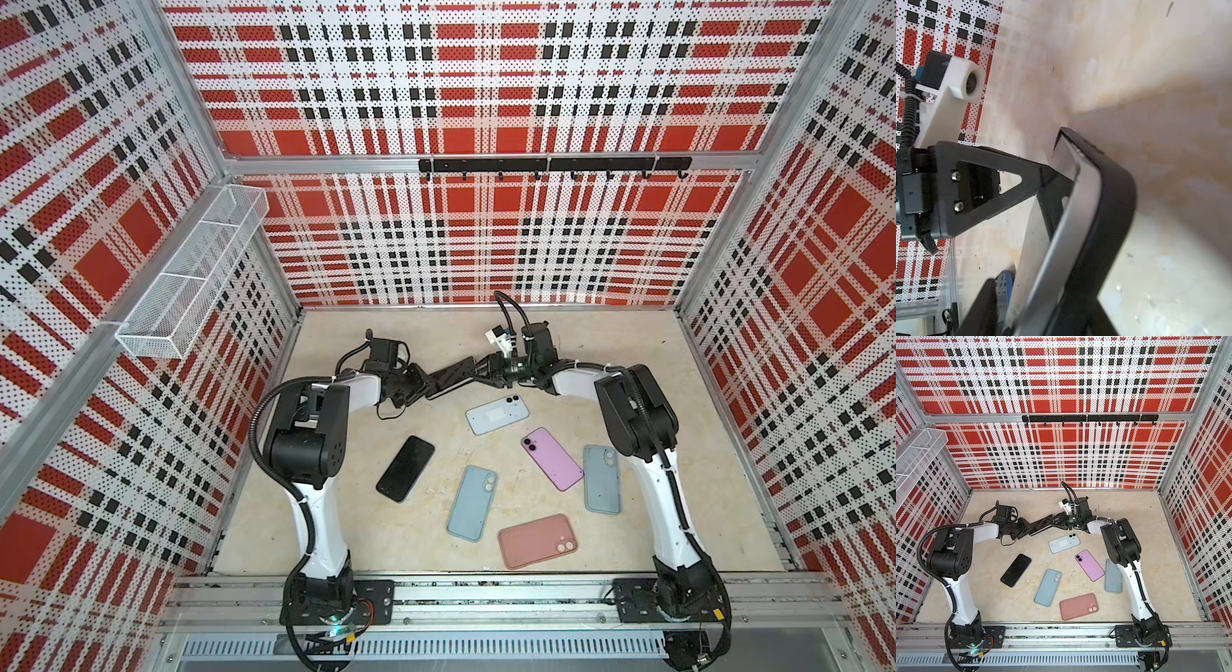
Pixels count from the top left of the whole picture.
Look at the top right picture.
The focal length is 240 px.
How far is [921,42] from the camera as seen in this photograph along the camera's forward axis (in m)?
0.47

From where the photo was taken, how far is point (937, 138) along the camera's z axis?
0.636 feet

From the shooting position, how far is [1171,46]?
0.427ft

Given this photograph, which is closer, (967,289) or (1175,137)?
(1175,137)

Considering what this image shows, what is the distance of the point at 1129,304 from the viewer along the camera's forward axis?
140mm

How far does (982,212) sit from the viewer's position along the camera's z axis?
172mm

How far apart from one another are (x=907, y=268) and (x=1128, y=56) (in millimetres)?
824

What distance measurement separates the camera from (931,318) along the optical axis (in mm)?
794

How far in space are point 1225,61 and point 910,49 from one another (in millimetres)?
571

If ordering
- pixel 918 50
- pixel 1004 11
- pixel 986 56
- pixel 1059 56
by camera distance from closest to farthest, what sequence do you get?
1. pixel 1059 56
2. pixel 1004 11
3. pixel 918 50
4. pixel 986 56

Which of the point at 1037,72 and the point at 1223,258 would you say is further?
the point at 1037,72

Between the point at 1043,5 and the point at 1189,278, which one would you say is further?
the point at 1043,5

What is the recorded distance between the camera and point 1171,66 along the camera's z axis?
129 millimetres

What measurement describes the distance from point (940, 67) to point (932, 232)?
126 mm

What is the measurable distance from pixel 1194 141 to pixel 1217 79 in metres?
0.03

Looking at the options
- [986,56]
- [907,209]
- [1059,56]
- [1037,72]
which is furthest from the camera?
[986,56]

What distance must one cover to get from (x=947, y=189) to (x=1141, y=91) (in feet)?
0.46

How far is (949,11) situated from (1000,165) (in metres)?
0.47

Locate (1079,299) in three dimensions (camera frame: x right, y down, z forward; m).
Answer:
(0.003, 0.031, 0.065)

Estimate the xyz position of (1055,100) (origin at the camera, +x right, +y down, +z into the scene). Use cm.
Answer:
(-0.9, -6.0, 23.2)

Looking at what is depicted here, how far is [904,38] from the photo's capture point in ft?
1.50

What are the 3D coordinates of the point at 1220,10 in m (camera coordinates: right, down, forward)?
(0.066, -0.064, 0.112)

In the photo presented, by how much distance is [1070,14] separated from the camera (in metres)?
0.22
